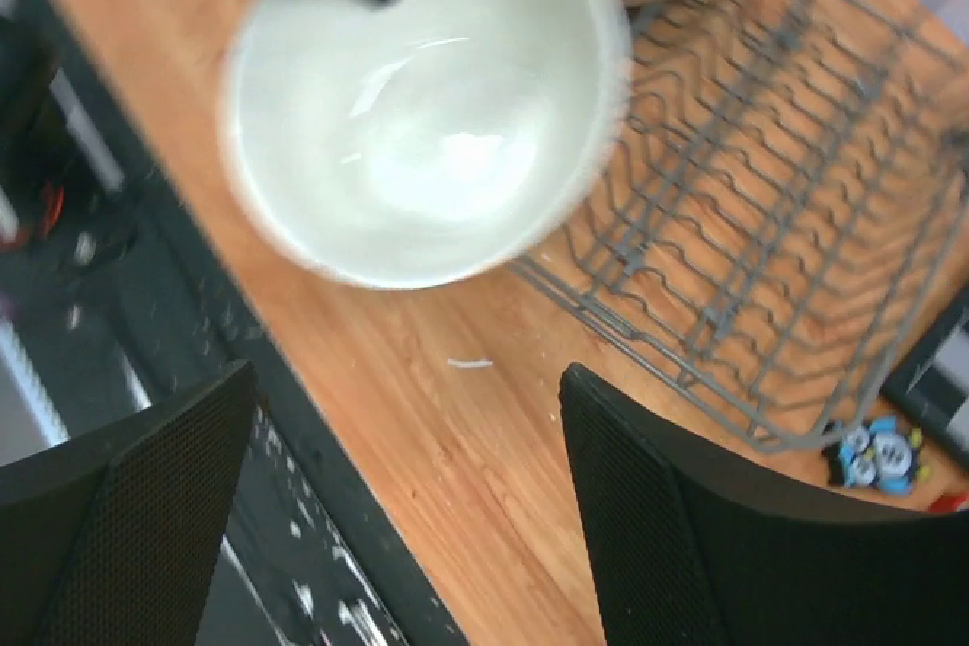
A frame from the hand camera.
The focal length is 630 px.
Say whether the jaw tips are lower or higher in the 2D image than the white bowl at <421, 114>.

lower

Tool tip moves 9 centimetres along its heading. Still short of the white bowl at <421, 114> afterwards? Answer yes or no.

yes

